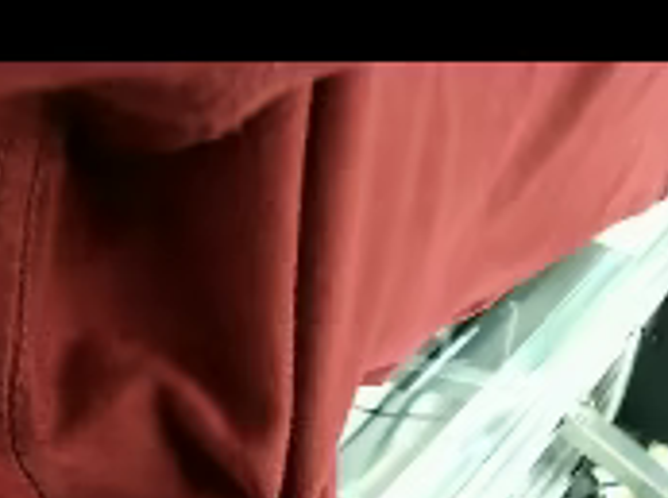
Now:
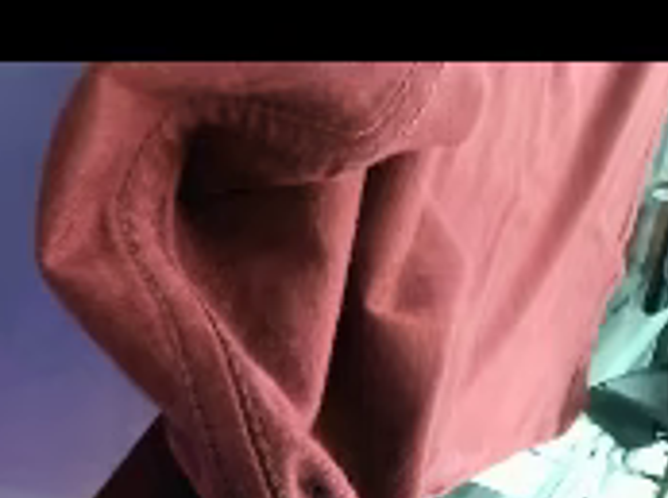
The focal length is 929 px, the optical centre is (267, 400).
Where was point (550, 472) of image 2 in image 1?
[654, 234]
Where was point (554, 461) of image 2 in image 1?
[660, 221]
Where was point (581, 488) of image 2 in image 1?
out of view
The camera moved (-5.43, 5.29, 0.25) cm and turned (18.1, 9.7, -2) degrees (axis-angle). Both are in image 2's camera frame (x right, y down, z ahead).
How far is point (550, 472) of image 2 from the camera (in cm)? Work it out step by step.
In image 1: (654, 234)
Lens distortion: small
With the camera's turn undone = (654, 234) rotated by (-18.1, -9.7, 2) degrees = (478, 542)
Parallax in x = 478 − 550 = -72 px
Pixels from centre = 478 − 267 = 211 px
Depth = (focal length × move right − pixels from centre × move ahead) / parallax = (929 × (-5.43) − 211 × 0.25) / (-72) = (-5044.47 − 52.75) / (-72) = -5097.22 / (-72) = 70.8 cm
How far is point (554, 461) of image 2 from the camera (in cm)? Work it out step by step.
In image 1: (660, 221)
Lens distortion: small
With the camera's turn undone = (660, 221) rotated by (-18.1, -9.7, 2) degrees = (483, 530)
Parallax in x = 483 − 554 = -71 px
Pixels from centre = 483 − 267 = 216 px
Depth = (focal length × move right − pixels from centre × move ahead) / parallax = (929 × (-5.43) − 216 × 0.25) / (-71) = (-5044.47 − 54) / (-71) = -5098.47 / (-71) = 71.8 cm
